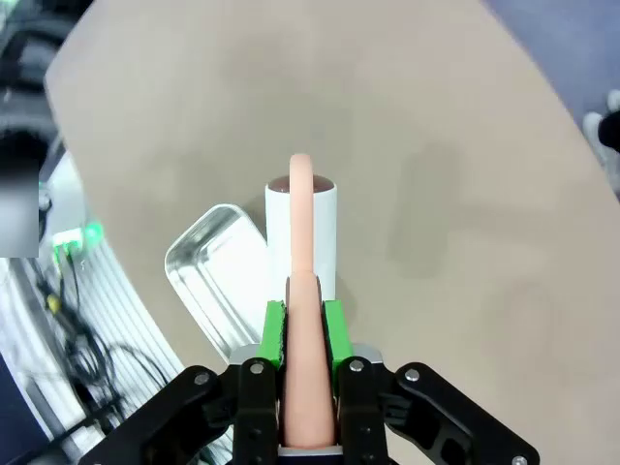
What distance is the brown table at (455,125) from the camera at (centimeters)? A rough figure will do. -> 34cm.
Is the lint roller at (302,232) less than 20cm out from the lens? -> Yes.
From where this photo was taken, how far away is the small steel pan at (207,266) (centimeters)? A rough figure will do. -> 44cm.
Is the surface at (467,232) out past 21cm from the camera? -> Yes.
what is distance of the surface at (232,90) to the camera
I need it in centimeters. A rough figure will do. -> 40cm.
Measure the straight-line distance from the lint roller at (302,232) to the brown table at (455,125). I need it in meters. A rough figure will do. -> 0.26m.
